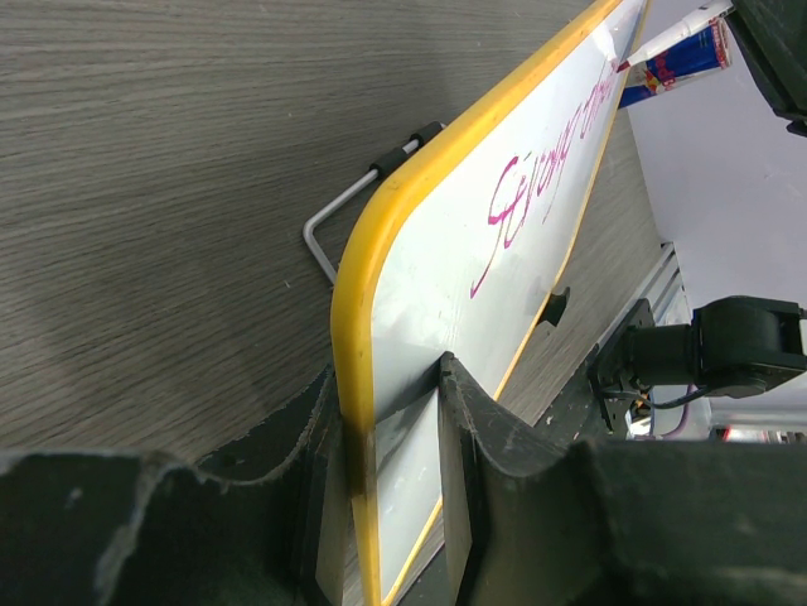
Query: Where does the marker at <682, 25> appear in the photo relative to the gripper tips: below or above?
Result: above
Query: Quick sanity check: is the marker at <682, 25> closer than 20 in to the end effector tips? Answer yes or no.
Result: yes
